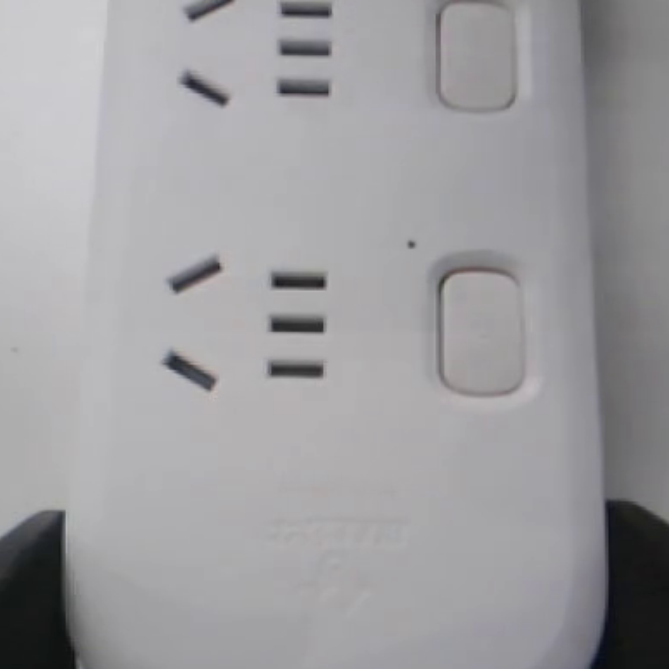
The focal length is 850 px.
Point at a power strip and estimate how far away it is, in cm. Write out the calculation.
Position in the image: (329, 433)
Opposite edges: (87, 361), (595, 361)
Size in the image = 595 - 87 = 508 px
Real size ≈ 6.7 cm
Depth = focal length · real size / size in the image = 850 · 6.7 / 508 = 11.2 cm
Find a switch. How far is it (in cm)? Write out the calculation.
Position in the image: (481, 331)
Opposite edges: (482, 270), (482, 396)
Size in the image = 396 - 270 = 126 px
Real size ≈ 1.7 cm
Depth = focal length · real size / size in the image = 850 · 1.7 / 126 = 11.5 cm
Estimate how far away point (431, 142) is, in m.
0.119
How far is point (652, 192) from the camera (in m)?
0.155
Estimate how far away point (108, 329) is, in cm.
11.2
